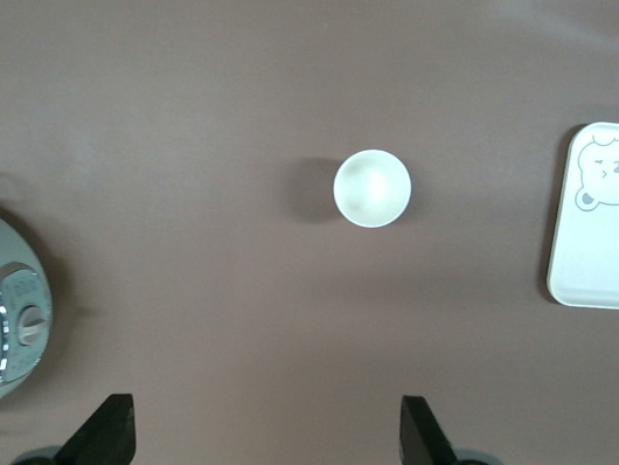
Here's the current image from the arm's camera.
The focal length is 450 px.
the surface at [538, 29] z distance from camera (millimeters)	531
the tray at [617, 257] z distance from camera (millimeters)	564
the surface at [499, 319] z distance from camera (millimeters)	566
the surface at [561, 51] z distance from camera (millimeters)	536
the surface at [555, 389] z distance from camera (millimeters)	581
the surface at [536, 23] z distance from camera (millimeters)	530
